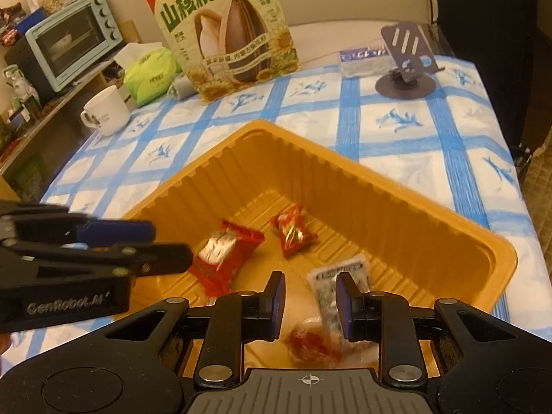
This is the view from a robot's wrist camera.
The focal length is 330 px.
**If someone denied that the red snack packet near [230, 245] is nearer the camera than the white mug, would they be wrong or right?**
wrong

**Would the red snack packet near [230, 245] need a longer hook than the white mug to pull it in to the camera?**
no

**From the camera's view, the red snack packet near [230, 245] is not on which side of the white mug: left or right?**
left

**In this frame rotated by 180 degrees, is the white mug to the right or left of the red snack packet near [230, 245]?**
right

**To slide the orange plastic tray near [424, 253] toward the centre of the photo, which side of it should I push, left or right?**
right

